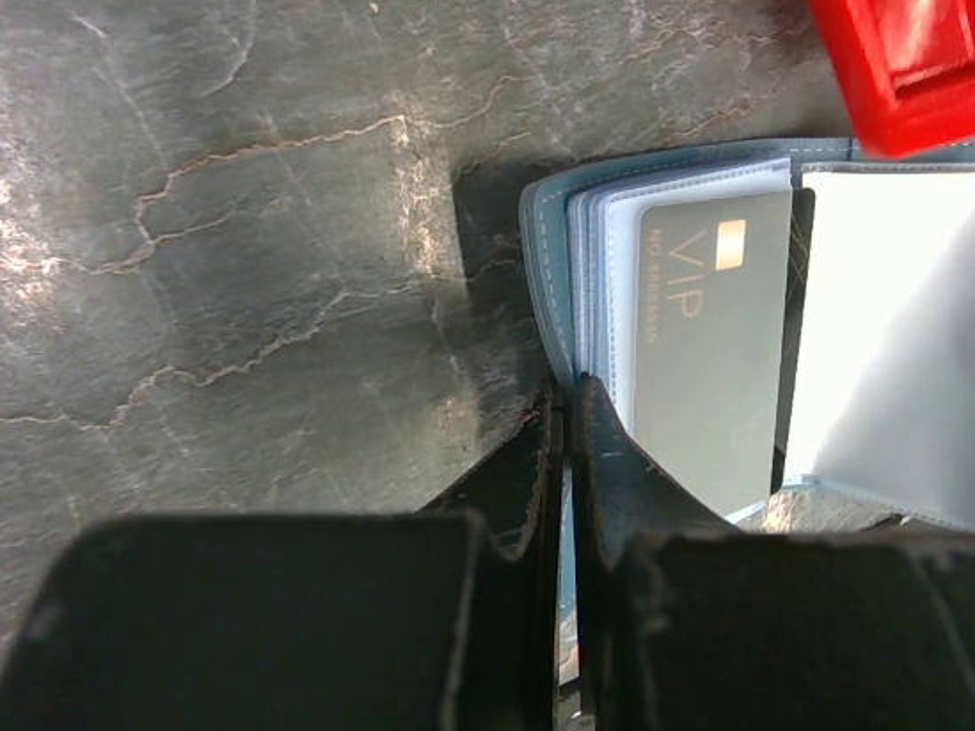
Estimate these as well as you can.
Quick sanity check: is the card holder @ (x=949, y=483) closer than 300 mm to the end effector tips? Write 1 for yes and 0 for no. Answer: 1
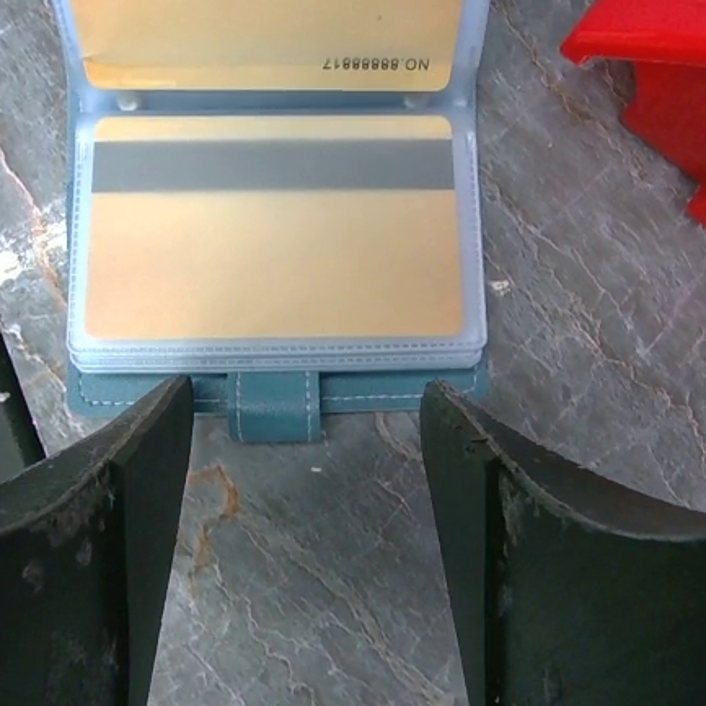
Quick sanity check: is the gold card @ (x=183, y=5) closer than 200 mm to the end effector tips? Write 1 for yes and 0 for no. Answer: 1
